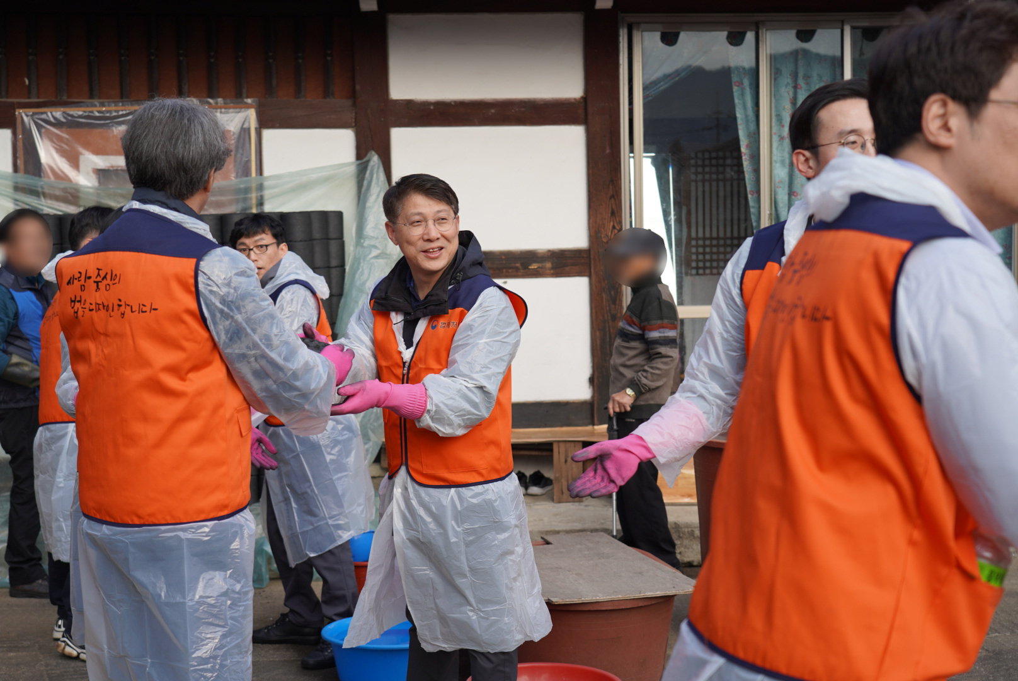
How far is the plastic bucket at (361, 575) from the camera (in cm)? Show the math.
Edges: (359, 561), (360, 593)
True size ≈ 14.1 cm
Size in pixels = √((360 - 359)² + (593 - 561)²) = 32 px
Focal length ≈ 850 px
Depth = focal length × true size / size in pixels = 850 × 14.1 / 32 = 374.5 cm
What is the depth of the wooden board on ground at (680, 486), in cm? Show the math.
Edges: (689, 459), (689, 503)
True size ≈ 26.8 cm
Size in pixels = 503 - 459 = 44 px
Depth = focal length × true size / size in pixels = 850 × 26.8 / 44 = 517.7 cm
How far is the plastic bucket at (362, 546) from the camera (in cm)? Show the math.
Edges: (367, 530), (367, 561)
True size ≈ 13.7 cm
Size in pixels = 561 - 530 = 31 px
Depth = focal length × true size / size in pixels = 850 × 13.7 / 31 = 375.6 cm
